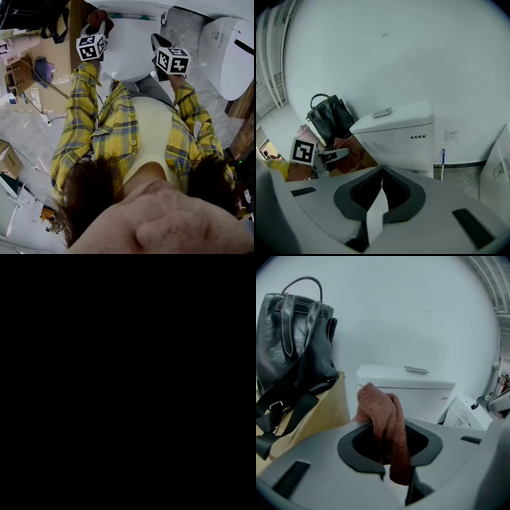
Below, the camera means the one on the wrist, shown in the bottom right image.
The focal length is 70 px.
**Question:** What is the true 3D distance from the reddish-brown cloth at (378, 404) to the spot at (343, 387)?
a) 19.9 inches
b) 13.8 inches
**Answer:** b)

**Question:** Is the reddish-brown cloth at (378, 404) less than 7 inches out from the lens?
a) No
b) Yes
**Answer:** b)

**Question:** Find the depth of the spot at (332, 365).
a) 10.3 inches
b) 22.4 inches
**Answer:** a)

**Question:** Measure how far the spot at (332, 365) and the spot at (445, 409) are from each other.
a) 11.3 inches
b) 39.9 inches
c) 21.3 inches
**Answer:** b)

